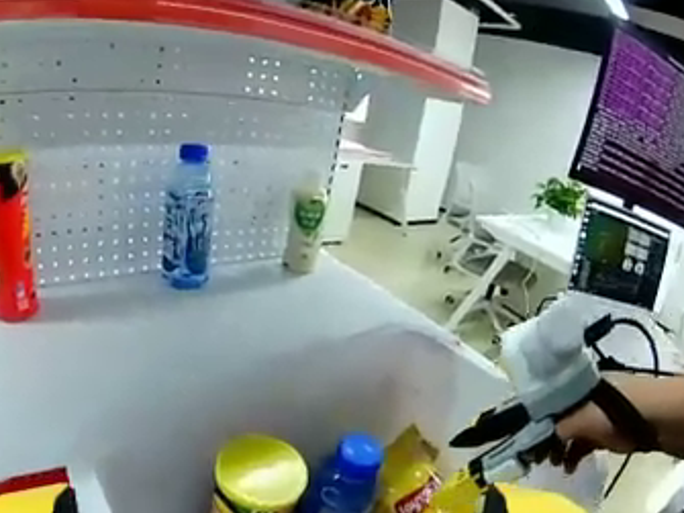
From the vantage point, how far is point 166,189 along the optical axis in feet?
1.824

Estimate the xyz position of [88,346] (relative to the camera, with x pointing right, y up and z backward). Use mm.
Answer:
(-288, -101, -424)

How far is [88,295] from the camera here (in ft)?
1.710

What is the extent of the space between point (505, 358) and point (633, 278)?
0.879m

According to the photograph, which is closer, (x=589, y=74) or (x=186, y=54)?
(x=186, y=54)

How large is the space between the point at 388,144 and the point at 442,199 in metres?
1.035

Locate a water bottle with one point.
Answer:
(186,215)

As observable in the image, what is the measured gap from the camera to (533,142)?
184.87 inches

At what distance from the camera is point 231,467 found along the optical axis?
28.2 cm

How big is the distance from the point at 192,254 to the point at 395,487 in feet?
1.330

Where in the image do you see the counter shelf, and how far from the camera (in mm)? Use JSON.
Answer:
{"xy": [123, 342], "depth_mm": 450}

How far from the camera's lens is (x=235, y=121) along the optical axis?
0.650 m

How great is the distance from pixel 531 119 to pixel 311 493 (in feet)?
17.273

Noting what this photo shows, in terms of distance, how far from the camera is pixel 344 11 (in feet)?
1.888

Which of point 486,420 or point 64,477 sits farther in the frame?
point 486,420

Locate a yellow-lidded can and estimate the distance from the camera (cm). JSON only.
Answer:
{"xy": [246, 509], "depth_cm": 26.2}

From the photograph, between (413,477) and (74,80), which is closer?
(413,477)

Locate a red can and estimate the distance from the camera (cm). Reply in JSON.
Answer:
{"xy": [1, 236], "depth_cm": 37.4}

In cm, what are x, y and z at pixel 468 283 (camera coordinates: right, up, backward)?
(107.3, -21.0, -352.4)

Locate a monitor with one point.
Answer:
(654, 137)

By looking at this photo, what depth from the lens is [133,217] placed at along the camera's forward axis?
1.938ft

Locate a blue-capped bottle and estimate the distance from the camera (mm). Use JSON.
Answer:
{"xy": [331, 505], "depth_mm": 326}

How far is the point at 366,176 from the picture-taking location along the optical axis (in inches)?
190.25
